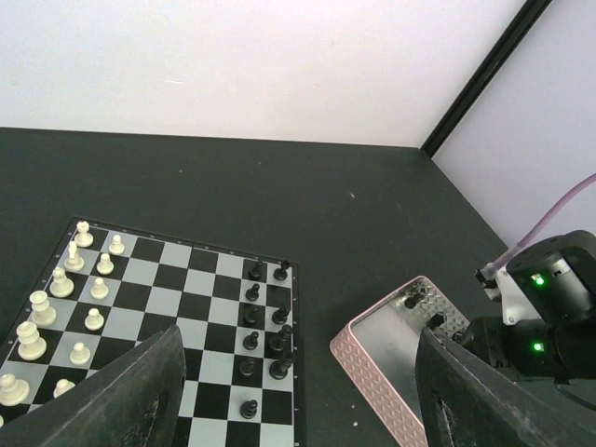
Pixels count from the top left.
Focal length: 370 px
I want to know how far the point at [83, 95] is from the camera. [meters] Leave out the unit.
0.513
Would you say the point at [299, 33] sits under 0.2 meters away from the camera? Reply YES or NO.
NO
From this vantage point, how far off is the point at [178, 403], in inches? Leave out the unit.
3.7
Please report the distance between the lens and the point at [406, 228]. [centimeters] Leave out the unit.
65.3
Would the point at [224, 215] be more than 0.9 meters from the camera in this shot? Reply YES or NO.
NO
